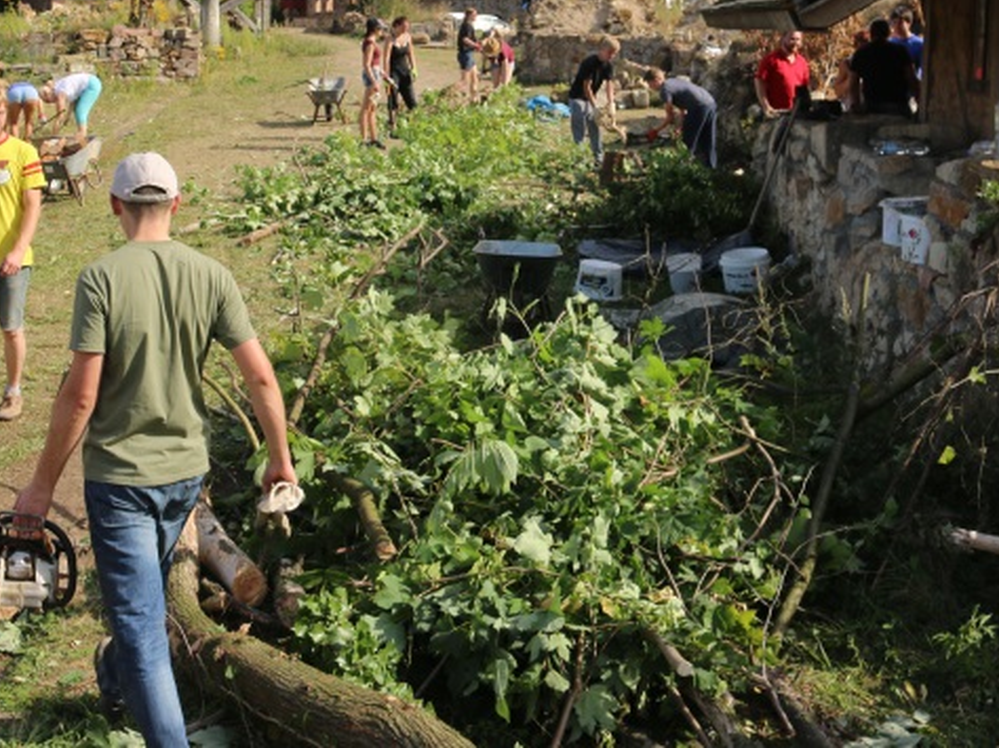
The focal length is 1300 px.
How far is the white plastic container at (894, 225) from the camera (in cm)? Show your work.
Opposite edges: (895, 196), (895, 247)
Physical size ≈ 26.7 cm
Size in the image = 247 − 196 = 51 px
Distance from the camera = focal length × physical size ÷ size in the image = 1300 × 26.7 ÷ 51 = 680.6 cm
